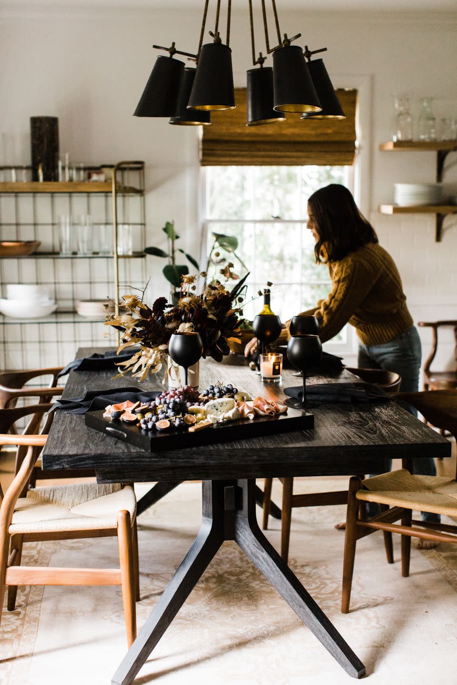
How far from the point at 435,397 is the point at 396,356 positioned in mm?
663

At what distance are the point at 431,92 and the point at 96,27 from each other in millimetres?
2265

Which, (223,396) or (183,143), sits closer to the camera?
(223,396)

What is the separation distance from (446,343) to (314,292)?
99cm

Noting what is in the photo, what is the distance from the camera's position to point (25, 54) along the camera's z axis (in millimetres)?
4559

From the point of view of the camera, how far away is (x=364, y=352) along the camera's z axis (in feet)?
11.2

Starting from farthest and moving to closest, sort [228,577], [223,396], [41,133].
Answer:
[41,133], [228,577], [223,396]

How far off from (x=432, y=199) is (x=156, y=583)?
318 centimetres

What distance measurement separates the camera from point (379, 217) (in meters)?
4.85

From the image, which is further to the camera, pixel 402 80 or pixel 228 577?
pixel 402 80

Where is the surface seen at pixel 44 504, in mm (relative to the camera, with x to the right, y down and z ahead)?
(-607, 535, 2338)

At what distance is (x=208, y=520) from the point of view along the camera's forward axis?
2.24 metres

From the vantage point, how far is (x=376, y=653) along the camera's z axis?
226 centimetres

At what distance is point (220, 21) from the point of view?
4.60m

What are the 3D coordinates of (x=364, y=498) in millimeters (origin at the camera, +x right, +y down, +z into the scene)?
(456, 524, 2375)

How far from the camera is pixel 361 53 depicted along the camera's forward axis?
471 cm

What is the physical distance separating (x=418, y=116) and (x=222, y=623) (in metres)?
3.68

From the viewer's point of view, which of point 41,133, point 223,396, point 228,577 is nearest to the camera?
point 223,396

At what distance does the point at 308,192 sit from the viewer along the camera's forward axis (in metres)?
4.97

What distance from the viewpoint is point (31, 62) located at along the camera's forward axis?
4574 millimetres

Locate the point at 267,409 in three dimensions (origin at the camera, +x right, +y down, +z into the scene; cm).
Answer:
(11, 19, 199)

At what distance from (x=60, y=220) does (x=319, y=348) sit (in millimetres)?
2876
